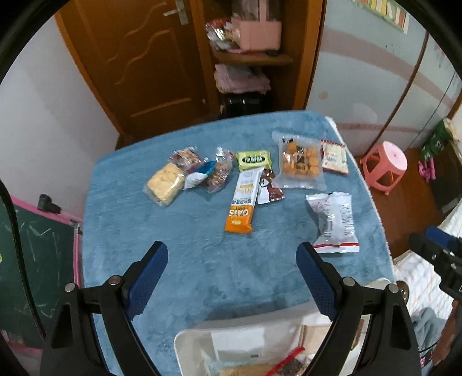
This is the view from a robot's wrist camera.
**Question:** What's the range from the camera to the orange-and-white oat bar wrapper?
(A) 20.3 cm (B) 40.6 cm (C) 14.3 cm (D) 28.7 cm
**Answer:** D

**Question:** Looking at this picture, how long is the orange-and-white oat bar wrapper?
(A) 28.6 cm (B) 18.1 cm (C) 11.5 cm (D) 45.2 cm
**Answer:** C

